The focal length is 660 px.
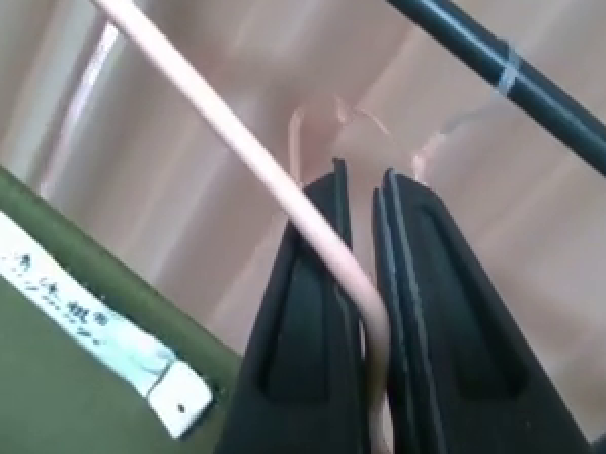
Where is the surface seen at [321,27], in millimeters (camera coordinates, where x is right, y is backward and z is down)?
(17, -573, -175)

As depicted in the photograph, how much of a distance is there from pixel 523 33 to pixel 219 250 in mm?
391

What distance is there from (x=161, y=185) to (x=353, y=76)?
0.257m

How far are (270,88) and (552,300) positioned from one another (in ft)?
1.131

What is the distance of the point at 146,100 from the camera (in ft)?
2.245

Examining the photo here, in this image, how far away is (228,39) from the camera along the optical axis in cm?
61.2

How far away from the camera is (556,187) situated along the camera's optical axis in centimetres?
58.2

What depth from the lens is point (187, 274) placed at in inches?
30.60

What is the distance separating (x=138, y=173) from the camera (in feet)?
2.376

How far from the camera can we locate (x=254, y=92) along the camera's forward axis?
631mm

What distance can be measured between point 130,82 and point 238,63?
13.0cm

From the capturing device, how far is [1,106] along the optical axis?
745 mm

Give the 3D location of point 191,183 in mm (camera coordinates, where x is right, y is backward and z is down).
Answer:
(-119, -706, -47)

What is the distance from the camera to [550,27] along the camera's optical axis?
1.712 feet

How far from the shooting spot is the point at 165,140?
0.697m

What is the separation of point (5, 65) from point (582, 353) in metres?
0.681

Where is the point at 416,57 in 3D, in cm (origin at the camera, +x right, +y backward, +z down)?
(9.9, -56.3, -14.6)
